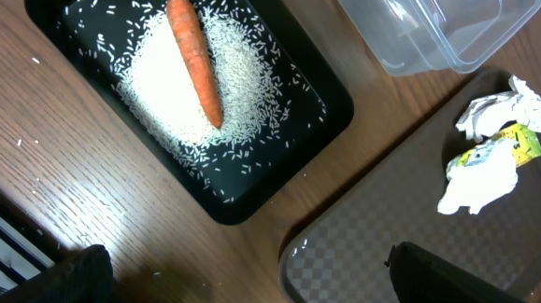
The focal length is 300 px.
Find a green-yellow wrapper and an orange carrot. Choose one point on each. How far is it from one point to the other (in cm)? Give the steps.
Green-yellow wrapper: at (518, 144), depth ~ 39.1 cm
Orange carrot: at (196, 60), depth ~ 28.8 cm
Gap across the image ~ 40.8 cm
Depth gap = 39.1 - 28.8 = 10.3 cm
Total distance = sqrt(gap across the image**2 + depth gap**2) = sqrt(40.8**2 + 10.3**2) = 42.1 cm
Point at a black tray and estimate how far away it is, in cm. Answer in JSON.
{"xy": [331, 115], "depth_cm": 34.4}
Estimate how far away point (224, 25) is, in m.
0.31
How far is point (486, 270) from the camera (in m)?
0.42
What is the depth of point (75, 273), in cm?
7.6
